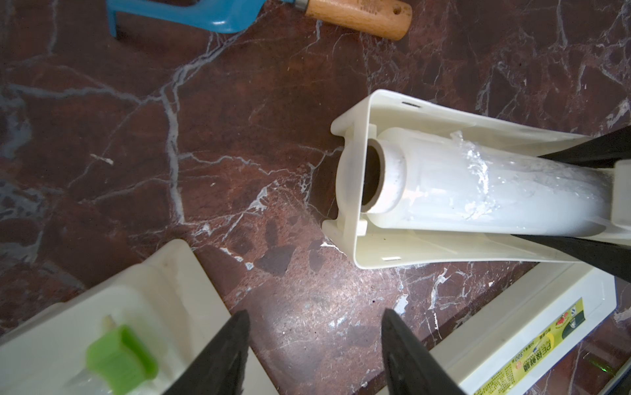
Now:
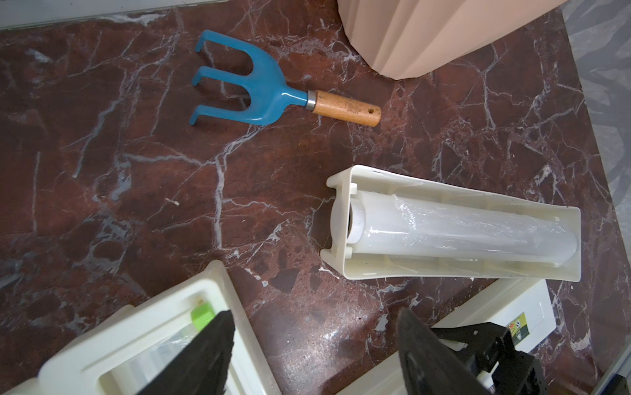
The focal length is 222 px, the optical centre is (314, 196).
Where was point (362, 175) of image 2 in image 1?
[387, 108]
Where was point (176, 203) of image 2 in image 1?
[110, 162]
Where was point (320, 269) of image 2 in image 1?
[323, 244]
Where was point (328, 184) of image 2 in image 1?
[333, 129]
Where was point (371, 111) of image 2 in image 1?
[397, 10]
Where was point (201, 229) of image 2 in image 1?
[152, 198]
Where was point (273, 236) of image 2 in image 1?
[257, 204]
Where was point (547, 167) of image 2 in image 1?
[625, 103]
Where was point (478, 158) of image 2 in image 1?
[538, 90]
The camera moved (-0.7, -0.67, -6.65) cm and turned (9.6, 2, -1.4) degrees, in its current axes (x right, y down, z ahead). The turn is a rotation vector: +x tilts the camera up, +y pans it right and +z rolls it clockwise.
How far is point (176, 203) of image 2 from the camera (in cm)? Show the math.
Same point in image 1: (110, 162)
Lens distortion: small
Corrected for the turn = (110, 162) rotated by (-9.6, -2, 1.4) degrees = (99, 194)
Shift in x = 99 - 176 = -77 px
Pixels from centre = 99 - 314 = -215 px
Depth = (focal length * move right - pixels from centre * move ahead) / shift = (222 * (-0.7) - (-215) * (-6.65)) / (-77) = (-155.4 - 1429.75) / (-77) = -1585.15 / (-77) = 20.6 cm
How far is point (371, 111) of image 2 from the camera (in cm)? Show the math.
Same point in image 1: (397, 10)
Lens distortion: small, but non-square pixels can throw off triangulation
Depth by eye ~ 24.7 cm
